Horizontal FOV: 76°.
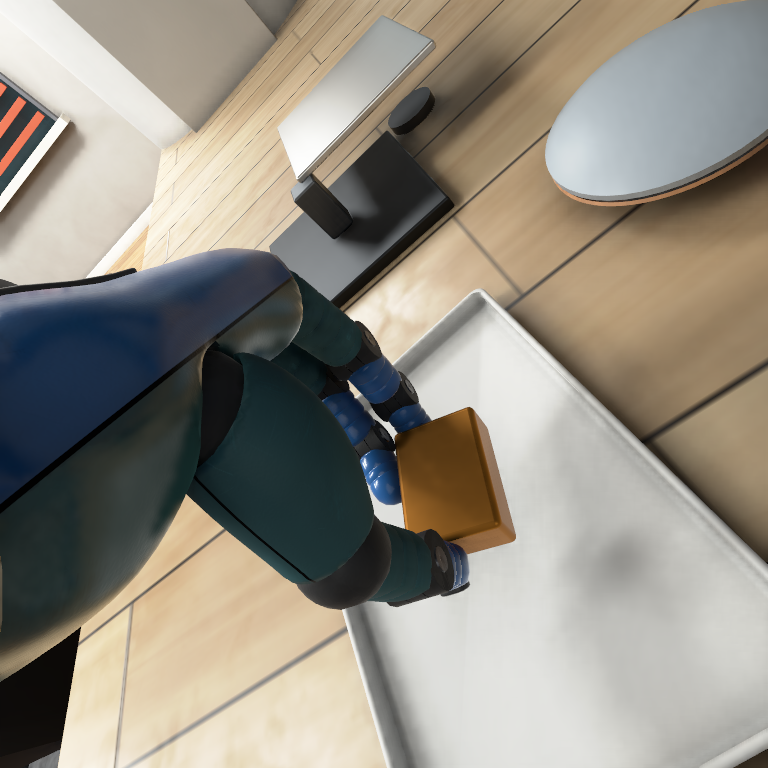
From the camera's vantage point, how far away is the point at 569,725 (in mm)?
155

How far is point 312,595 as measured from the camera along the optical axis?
10.2 centimetres

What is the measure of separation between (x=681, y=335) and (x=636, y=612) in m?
0.105

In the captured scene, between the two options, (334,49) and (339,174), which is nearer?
(339,174)

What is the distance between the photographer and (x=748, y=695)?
13.3 cm

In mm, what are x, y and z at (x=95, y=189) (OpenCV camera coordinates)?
(-2407, -1622, 4093)

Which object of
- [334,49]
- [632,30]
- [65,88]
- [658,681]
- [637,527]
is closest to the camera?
[658,681]

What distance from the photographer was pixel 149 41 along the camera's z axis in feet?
2.896

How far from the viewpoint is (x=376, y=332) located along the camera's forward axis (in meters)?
0.316

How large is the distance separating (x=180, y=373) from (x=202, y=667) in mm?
264

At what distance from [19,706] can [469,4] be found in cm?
90.3

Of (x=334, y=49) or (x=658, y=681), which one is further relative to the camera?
(x=334, y=49)

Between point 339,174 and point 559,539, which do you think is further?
point 339,174

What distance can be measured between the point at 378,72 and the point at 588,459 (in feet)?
1.037

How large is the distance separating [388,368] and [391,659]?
122 millimetres

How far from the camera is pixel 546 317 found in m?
0.238

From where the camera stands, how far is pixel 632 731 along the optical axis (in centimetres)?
14.5

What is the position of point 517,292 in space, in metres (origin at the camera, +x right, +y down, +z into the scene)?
(0.070, -0.048, 0.257)

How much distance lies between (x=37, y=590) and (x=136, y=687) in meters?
0.315

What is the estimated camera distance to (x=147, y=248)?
80.0 centimetres

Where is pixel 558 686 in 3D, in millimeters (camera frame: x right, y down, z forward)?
(57, 99, 161)

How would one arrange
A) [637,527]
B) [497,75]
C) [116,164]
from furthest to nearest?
[116,164]
[497,75]
[637,527]

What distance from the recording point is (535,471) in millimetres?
201
